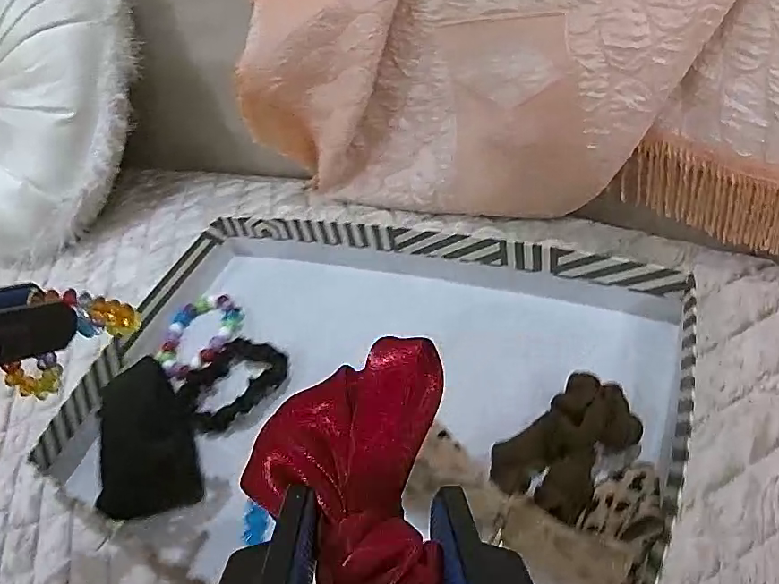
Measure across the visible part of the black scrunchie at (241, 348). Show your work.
True span ≈ 6.4 cm
Edges: (189, 415), (274, 348)
Span in pixels = √((274 − 189)² + (415 − 348)²) = 108 px
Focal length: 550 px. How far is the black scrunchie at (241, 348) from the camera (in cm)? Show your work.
Depth = focal length × true span / span in pixels = 550 × 6.4 / 108 = 32.6 cm
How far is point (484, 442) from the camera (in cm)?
26.0
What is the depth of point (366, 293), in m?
0.35
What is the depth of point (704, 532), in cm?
20.2
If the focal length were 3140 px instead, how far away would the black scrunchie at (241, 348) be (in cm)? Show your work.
Depth = focal length × true span / span in pixels = 3140 × 6.4 / 108 = 186.1 cm
